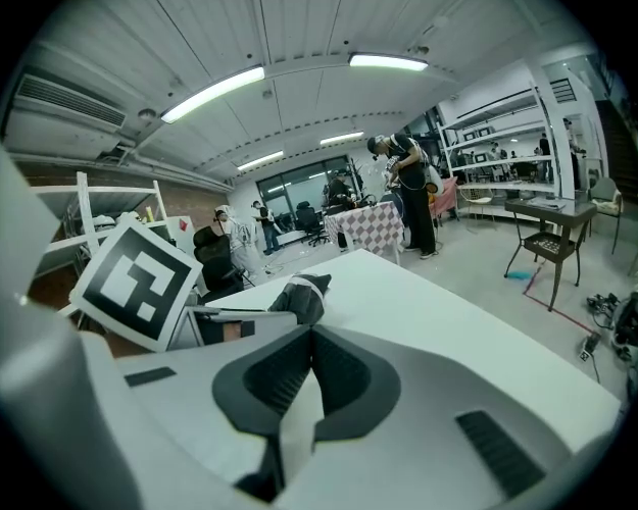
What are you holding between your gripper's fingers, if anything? Nothing that can be seen
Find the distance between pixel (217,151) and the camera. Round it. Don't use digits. Two hundred sixty-six centimetres.
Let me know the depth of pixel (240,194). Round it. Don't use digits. Four hundred forty-three centimetres.
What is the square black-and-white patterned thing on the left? It is a fiducial marker, the kind of printed tag that cameras use for tracking.
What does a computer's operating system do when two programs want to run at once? It shares out the processor's time and the memory so that both programs can run.
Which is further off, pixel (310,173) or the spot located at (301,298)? Pixel (310,173).
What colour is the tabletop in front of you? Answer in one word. White
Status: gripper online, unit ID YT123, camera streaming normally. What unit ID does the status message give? YT123
